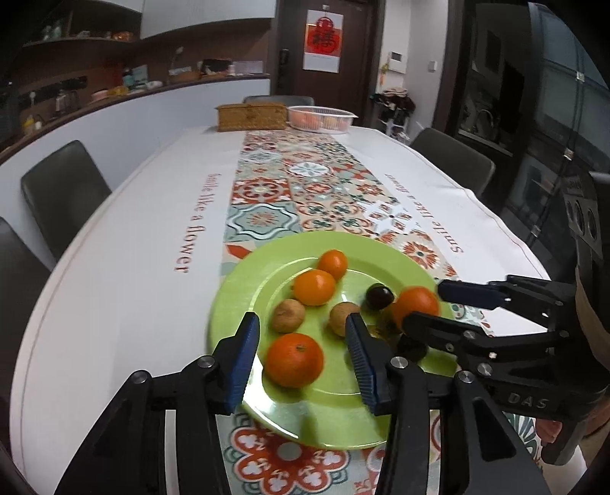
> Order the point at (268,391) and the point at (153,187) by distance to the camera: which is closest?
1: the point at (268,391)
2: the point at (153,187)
1
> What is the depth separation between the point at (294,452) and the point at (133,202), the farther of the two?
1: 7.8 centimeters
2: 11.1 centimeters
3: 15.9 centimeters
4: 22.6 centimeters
4
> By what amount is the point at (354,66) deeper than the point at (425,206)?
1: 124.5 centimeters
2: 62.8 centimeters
1
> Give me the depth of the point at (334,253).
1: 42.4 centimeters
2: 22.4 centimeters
2
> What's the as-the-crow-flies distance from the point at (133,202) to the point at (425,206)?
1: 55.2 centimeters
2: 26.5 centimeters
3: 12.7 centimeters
1
